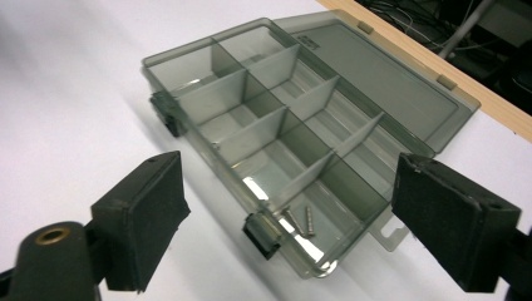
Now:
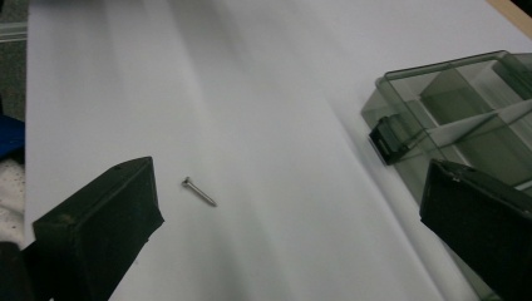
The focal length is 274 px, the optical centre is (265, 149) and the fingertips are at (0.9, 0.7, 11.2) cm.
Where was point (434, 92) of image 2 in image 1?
[220, 67]
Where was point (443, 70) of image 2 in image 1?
[212, 45]
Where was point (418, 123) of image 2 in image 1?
[170, 96]
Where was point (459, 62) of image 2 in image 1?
[223, 35]
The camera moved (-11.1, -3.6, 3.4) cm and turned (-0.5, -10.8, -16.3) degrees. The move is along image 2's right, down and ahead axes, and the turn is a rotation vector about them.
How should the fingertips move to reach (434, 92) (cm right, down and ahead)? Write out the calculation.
In image 1: (220, 67)
Lens distortion: small
Without the rotation = (220, 67) rotated by (0.5, 10.8, 16.3) degrees = (296, 63)
Disparity in x = 296 − 434 = -138 px
Pixels from centre = 296 − 265 = 31 px
Depth = (focal length × move right − pixels from centre × move ahead) ÷ disparity = (274 × (-11.1) − 31 × 3.4) ÷ (-138) = (-3041.4 − 105.4) ÷ (-138) = -3146.8 ÷ (-138) = 22.8 cm
Right of the camera ≈ 14.2 cm
Down from the camera ≈ -4.9 cm
Offset = (right, down, depth) − fingertips = (14.2, -4.9, 22.8) − (0.9, 0.7, 11.2) = (13.3, -5.6, 11.6) cm
Between the fingers? no
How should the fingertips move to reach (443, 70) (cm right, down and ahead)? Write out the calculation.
In image 1: (212, 45)
Lens distortion: small
Without the rotation = (212, 45) rotated by (0.5, 10.8, 16.3) degrees = (295, 40)
Disparity in x = 295 − 443 = -148 px
Pixels from centre = 295 − 265 = 30 px
Depth = (focal length × move right − pixels from centre × move ahead) ÷ disparity = (274 × (-11.1) − 30 × 3.4) ÷ (-148) = (-3041.4 − 102) ÷ (-148) = -3143.4 ÷ (-148) = 21.2 cm
Right of the camera ≈ 13.9 cm
Down from the camera ≈ -6.2 cm
Offset = (right, down, depth) − fingertips = (13.9, -6.2, 21.2) − (0.9, 0.7, 11.2) = (13.0, -6.9, 10.0) cm
Between the fingers? no
